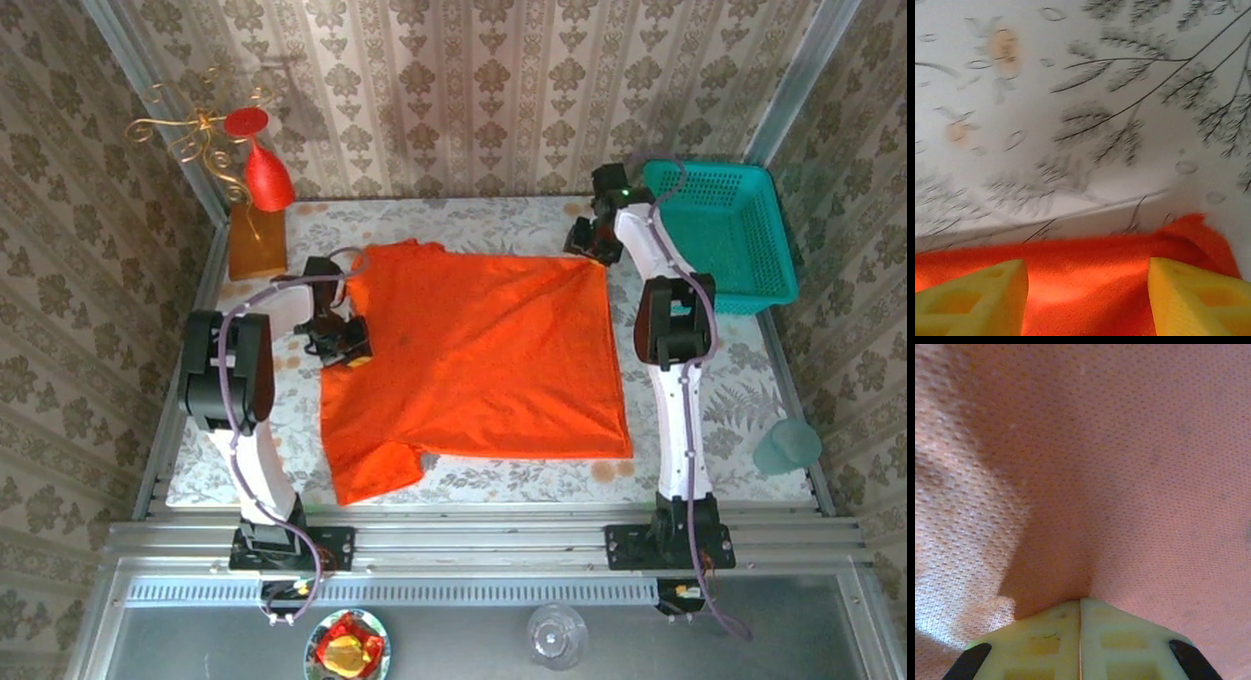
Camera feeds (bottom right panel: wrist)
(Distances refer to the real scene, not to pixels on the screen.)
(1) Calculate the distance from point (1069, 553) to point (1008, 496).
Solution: Roughly 0.027 m.
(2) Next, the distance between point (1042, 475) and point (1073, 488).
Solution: 0.009 m
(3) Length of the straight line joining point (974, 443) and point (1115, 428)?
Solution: I'd say 0.034 m.
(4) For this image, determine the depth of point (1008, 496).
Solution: Estimated at 0.065 m.
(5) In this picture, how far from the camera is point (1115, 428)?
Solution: It's roughly 0.068 m from the lens.
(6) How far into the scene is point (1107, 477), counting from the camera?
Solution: 0.073 m or so.
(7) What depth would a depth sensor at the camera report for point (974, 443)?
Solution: Point (974, 443) sits about 0.058 m away.
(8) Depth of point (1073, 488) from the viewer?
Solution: The depth is 0.072 m.
